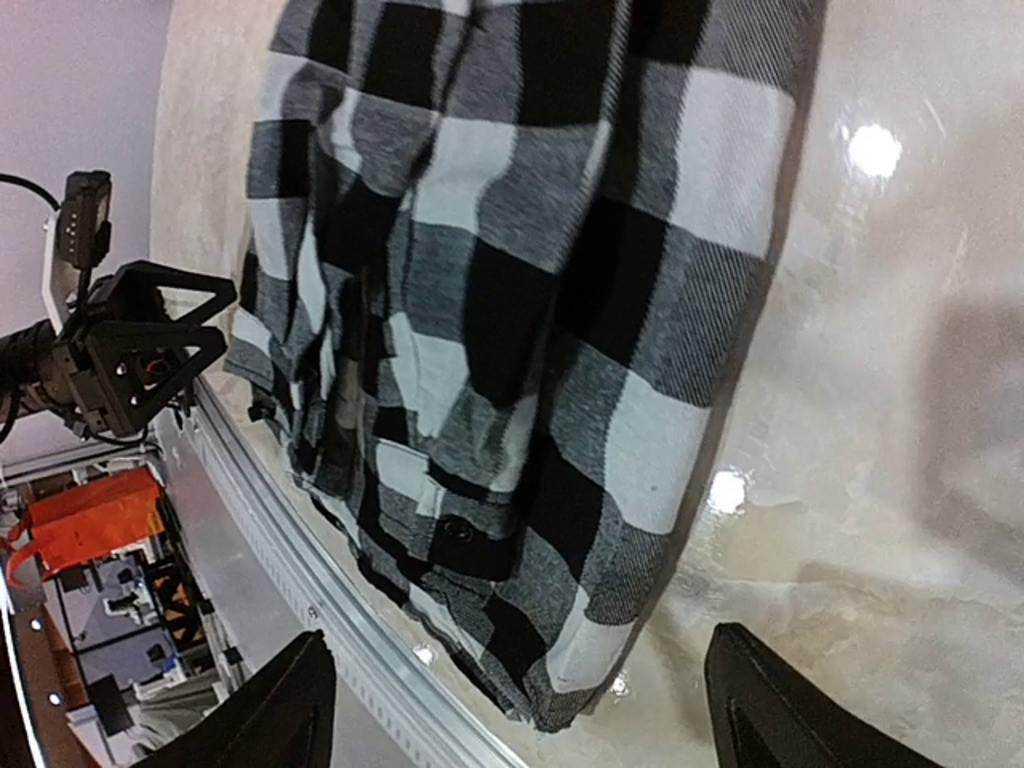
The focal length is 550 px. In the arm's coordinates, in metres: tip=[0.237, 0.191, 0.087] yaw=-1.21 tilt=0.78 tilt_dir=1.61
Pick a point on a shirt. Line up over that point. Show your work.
Shirt: at (514, 196)
Where the gripper would land: (703, 519)
Error right in the picture ~ -0.048 m
Error up in the picture ~ 0.091 m
Picture right, in the arm's axes = (cos(yaw), sin(yaw)) = (cos(-1.21), sin(-1.21)) = (0.353, -0.936)
Picture up, in the arm's axes = (-sin(yaw), cos(yaw)) = (0.936, 0.353)
Move = error right * picture right + error up * picture up = -0.048 * (0.353, -0.936) + 0.091 * (0.936, 0.353) = (0.068, 0.077) m
New position = tip + move = (0.237, 0.191) + (0.068, 0.077) = (0.305, 0.268) m
Length of the move = sqrt(0.068**2 + 0.077**2) = 0.103 m
Lined up before moving (within 0.02 m)? 0.103 >= 0.02, so no
